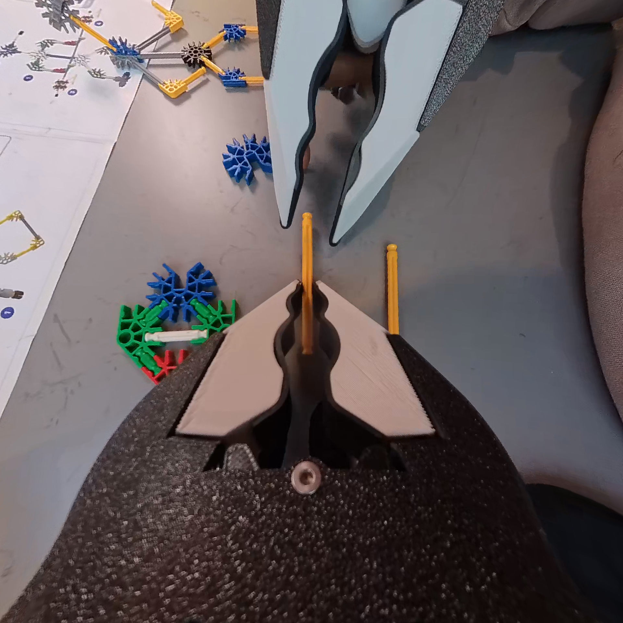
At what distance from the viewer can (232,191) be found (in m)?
0.175

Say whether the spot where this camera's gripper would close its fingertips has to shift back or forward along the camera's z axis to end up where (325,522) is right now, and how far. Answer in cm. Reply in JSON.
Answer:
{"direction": "back", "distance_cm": 10.7}

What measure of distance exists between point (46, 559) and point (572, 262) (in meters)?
0.309

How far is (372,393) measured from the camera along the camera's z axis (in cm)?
7.4

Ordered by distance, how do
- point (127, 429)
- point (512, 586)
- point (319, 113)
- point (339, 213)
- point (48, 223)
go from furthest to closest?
point (319, 113), point (48, 223), point (339, 213), point (127, 429), point (512, 586)

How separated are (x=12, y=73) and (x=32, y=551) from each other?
31.5 centimetres

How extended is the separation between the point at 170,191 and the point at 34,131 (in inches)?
4.40

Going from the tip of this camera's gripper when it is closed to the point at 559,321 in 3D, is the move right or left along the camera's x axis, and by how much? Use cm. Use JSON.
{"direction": "right", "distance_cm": 14.6}

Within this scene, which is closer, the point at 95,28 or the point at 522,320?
the point at 522,320

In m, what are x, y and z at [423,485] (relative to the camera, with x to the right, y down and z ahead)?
(0.022, 0.034, 0.051)

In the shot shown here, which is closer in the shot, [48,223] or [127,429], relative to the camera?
[127,429]

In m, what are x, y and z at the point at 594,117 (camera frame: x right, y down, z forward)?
(0.214, -0.146, 0.198)

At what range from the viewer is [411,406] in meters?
0.071

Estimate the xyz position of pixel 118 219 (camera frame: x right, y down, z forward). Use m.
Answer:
(-0.123, -0.058, 0.167)

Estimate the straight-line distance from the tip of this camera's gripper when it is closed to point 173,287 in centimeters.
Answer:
7.9

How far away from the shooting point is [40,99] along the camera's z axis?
191mm

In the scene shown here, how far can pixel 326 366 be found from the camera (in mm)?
144

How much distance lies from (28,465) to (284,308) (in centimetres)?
14.9

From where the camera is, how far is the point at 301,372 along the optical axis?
5.64 inches

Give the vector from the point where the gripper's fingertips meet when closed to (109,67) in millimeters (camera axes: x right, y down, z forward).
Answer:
(-157, -174, 50)

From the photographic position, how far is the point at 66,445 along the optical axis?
0.131 m

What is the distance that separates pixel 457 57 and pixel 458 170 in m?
0.088

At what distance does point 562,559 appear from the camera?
0.106 m

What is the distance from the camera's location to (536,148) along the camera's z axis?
0.620ft

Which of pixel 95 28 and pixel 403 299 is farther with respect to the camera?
pixel 95 28

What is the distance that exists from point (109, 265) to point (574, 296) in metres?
0.282

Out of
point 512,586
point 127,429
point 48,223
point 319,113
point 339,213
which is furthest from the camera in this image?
point 319,113
